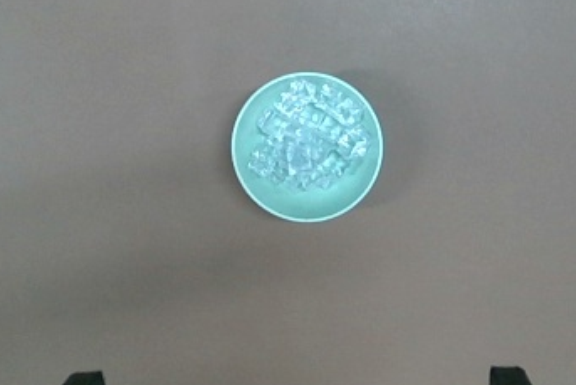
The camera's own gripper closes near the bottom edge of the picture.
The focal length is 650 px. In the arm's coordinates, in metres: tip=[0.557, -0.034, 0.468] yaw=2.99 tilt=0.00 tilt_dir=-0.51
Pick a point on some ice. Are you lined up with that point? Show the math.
Ice: pixel (306, 142)
Going straight down, the gripper lands at: (326, 154)
Offset right in the image ≈ -0.019 m
Offset up in the image ≈ 0.011 m
Image right, in the arm's axes = (cos(yaw), sin(yaw)) = (cos(2.99), sin(2.99)) = (-0.989, 0.151)
Image up, in the arm's axes = (-sin(yaw), cos(yaw)) = (-0.151, -0.989)
Move = offset right × image right + offset up × image up = -0.019 × (-0.989, 0.151) + 0.011 × (-0.151, -0.989) = (0.017, -0.014) m
New position = tip + move = (0.557, -0.034) + (0.017, -0.014) = (0.574, -0.048) m
Length of the move = √(0.017² + (-0.014)²) = 0.022 m
Lined up (within 0.02 m)? 0.022 ≥ 0.02, so no
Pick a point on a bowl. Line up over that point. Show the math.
Bowl: pixel (254, 172)
Going straight down, the gripper lands at: (326, 154)
Offset right in the image ≈ -0.066 m
Offset up in the image ≈ -0.015 m
Image right, in the arm's axes = (cos(yaw), sin(yaw)) = (cos(2.99), sin(2.99)) = (-0.989, 0.151)
Image up, in the arm's axes = (-sin(yaw), cos(yaw)) = (-0.151, -0.989)
Move = offset right × image right + offset up × image up = -0.066 × (-0.989, 0.151) + (-0.015) × (-0.151, -0.989) = (0.068, 0.005) m
New position = tip + move = (0.557, -0.034) + (0.068, 0.005) = (0.625, -0.029) m
Length of the move = √(0.068² + 0.005²) = 0.068 m
Lined up already (within 0.02 m)? 0.068 ≥ 0.02, so no
